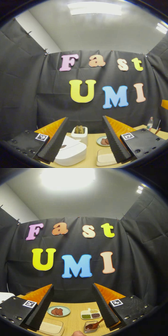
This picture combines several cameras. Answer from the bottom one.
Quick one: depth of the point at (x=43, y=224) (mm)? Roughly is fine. I'd estimate 981 millimetres.
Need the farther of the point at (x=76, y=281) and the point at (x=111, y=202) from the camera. That's the point at (x=111, y=202).
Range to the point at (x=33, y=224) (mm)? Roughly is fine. Depth: 945 millimetres.
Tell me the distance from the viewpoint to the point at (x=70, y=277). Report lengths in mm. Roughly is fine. 805 millimetres or so.
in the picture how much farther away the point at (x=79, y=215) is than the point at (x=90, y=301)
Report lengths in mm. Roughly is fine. It's 1635 millimetres deeper.
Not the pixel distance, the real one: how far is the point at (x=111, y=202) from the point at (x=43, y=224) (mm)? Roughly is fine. My estimate is 1985 millimetres.
